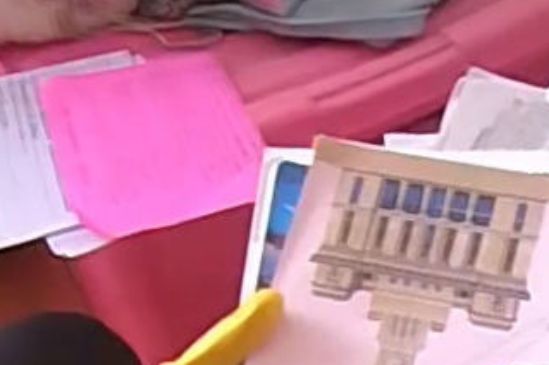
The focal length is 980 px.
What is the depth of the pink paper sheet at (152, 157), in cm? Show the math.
Endpoints: (55, 171), (255, 123)
Real size ≈ 14.2 cm
Size in pixels = √((255 − 55)² + (171 − 123)²) = 206 px
Depth = focal length × real size / size in pixels = 980 × 14.2 / 206 = 67.6 cm
